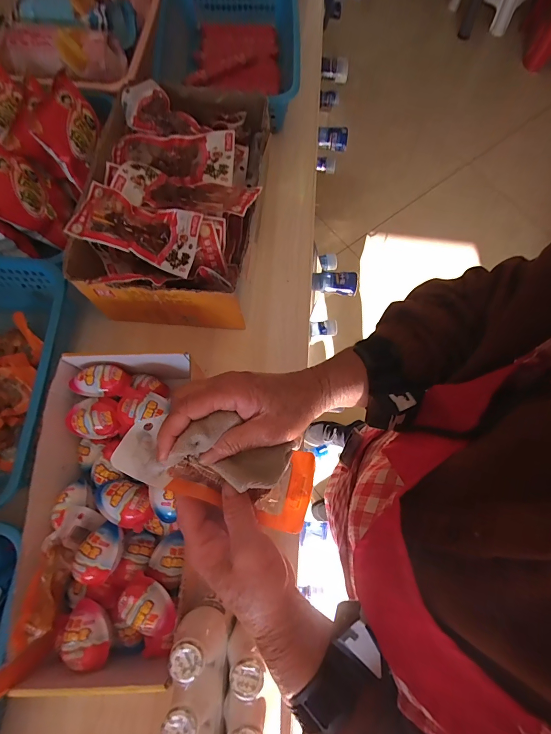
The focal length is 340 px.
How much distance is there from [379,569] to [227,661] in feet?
0.751

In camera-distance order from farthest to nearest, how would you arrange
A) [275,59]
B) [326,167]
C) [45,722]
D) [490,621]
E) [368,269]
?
1. [368,269]
2. [326,167]
3. [275,59]
4. [45,722]
5. [490,621]

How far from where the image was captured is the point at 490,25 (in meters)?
1.780

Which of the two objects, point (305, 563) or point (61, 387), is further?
point (305, 563)

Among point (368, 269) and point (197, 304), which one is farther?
point (368, 269)

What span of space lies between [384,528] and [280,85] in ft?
2.644

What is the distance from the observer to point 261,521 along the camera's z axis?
0.315 m

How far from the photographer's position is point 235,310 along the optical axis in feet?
1.671

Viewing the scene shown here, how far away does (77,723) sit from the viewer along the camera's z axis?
390mm

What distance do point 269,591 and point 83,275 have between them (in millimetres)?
469

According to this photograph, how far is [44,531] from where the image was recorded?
0.403m

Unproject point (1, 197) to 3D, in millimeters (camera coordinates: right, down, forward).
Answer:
(-368, -225, 522)

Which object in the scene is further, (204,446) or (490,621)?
(204,446)

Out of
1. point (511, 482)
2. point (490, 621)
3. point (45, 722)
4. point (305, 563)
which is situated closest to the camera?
point (490, 621)

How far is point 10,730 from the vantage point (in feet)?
1.263

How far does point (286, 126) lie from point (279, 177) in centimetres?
10.5

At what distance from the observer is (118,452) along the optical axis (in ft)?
0.910

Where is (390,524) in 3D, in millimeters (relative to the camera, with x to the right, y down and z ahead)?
(77, 106, 210)

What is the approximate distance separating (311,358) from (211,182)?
94.3cm

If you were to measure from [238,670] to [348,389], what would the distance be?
26.9cm

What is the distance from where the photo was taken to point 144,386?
0.483m

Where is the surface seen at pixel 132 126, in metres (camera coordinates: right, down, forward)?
(-0.217, -0.367, 0.587)

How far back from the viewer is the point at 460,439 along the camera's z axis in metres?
0.223
